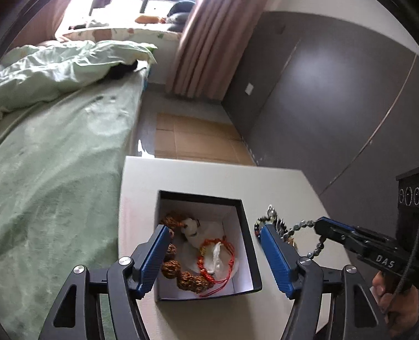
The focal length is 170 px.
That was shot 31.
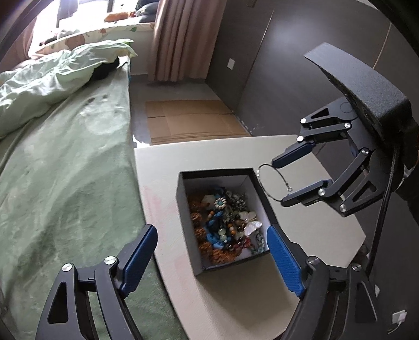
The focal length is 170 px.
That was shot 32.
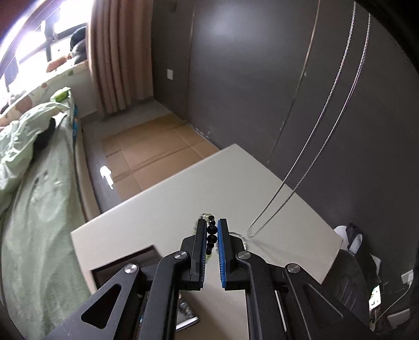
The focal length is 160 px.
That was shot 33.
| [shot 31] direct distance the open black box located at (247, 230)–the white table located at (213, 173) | 149 mm |
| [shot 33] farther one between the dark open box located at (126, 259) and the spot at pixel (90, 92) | the spot at pixel (90, 92) |
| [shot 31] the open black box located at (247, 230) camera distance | 181 mm |
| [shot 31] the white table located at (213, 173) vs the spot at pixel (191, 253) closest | the spot at pixel (191, 253) |
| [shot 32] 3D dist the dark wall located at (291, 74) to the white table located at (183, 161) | 846 mm |
